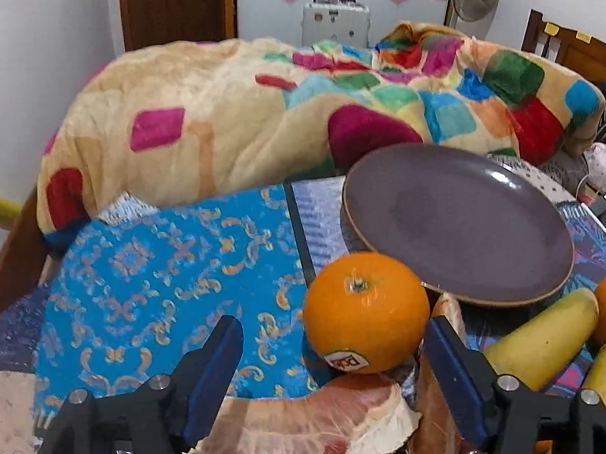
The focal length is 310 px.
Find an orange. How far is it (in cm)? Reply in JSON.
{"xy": [367, 307], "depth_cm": 12.7}
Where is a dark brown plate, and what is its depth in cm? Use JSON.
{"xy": [473, 228], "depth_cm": 22.5}
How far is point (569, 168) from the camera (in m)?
0.582
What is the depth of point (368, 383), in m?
0.135
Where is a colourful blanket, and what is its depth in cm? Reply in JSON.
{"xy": [178, 122], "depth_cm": 39.3}
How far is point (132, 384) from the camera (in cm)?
12.9
